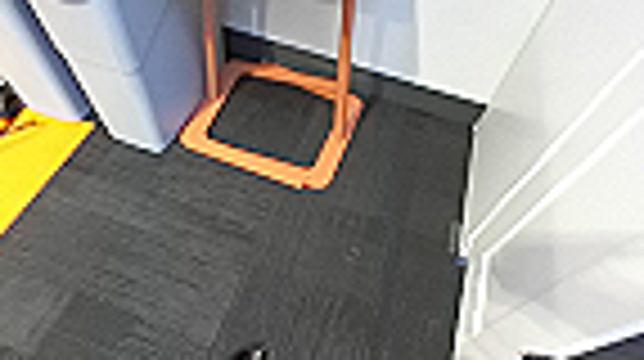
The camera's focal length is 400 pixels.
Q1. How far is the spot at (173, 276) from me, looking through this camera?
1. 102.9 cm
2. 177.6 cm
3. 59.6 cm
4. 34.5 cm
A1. 1

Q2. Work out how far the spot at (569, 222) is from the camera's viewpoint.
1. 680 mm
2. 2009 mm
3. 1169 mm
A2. 1

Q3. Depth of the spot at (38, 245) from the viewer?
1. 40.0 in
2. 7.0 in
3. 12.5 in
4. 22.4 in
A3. 1

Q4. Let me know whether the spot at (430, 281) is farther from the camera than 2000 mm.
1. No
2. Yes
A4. 1

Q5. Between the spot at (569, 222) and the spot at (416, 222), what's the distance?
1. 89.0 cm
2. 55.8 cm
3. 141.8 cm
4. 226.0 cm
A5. 2

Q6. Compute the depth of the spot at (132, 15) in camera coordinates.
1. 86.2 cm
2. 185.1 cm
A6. 1

